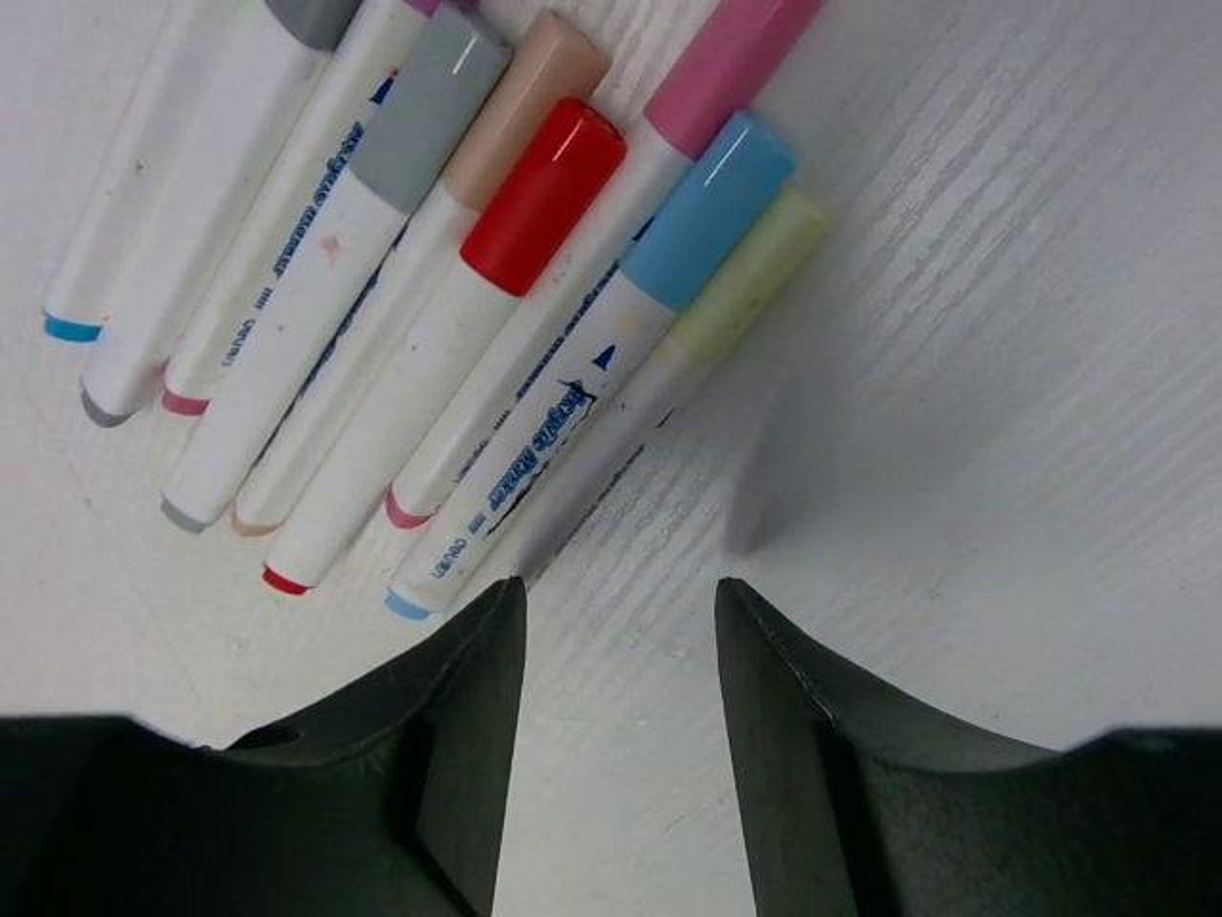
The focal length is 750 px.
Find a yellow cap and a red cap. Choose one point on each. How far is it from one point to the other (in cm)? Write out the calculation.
Yellow cap: pixel (749, 277), depth ≈ 12.6 cm
Red cap: pixel (541, 195), depth ≈ 12.1 cm
Gap across the image ≈ 3.6 cm
Depth gap = 12.6 - 12.1 = 0.5 cm
Straight-line distance = √(gap across the image² + depth gap²) = √(3.6² + 0.5²) = 3.6 cm
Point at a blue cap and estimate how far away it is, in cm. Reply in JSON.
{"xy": [705, 207], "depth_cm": 11.9}
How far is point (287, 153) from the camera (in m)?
0.128
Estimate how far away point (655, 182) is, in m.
0.122
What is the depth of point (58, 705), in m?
0.225
